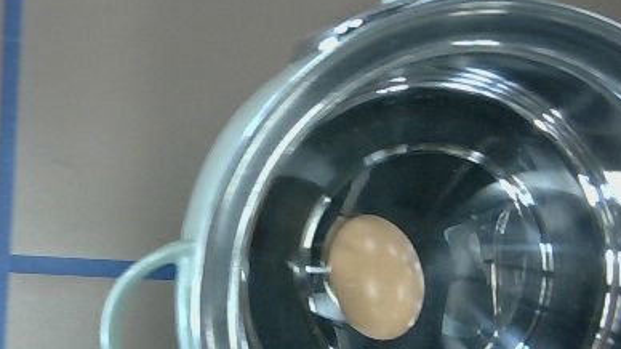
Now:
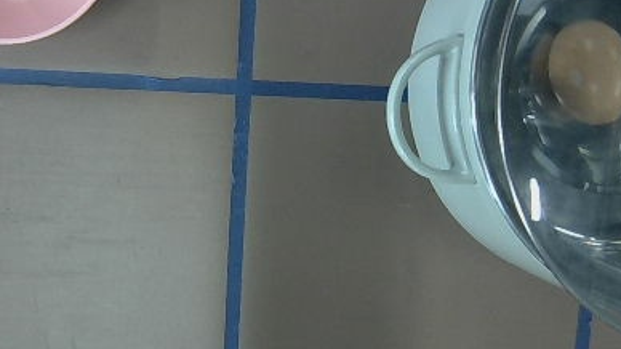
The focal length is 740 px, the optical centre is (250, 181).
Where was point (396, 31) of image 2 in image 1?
[179, 199]
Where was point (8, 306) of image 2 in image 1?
out of view
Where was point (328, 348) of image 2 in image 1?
out of view
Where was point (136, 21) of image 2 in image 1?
out of view
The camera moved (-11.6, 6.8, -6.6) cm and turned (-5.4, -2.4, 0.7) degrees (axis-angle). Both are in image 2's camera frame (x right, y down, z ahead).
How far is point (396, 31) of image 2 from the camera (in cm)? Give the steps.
Match in image 1: (179, 199)
Lens distortion: small
Without the rotation = (179, 199) rotated by (5.4, 2.4, -0.7) degrees = (210, 130)
Parallax in x = 210 − 396 = -186 px
Pixels from centre = 210 − 250 = -40 px
Depth = (focal length × move right − pixels from centre × move ahead) ÷ parallax = (740 × (-11.6) − (-40) × (-6.6)) ÷ (-186) = (-8584 − 264) ÷ (-186) = -8848 ÷ (-186) = 47.6 cm
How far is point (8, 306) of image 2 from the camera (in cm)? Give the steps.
Match in image 1: out of view, so can't triangulate
Estimated depth ≈ 49.3 cm
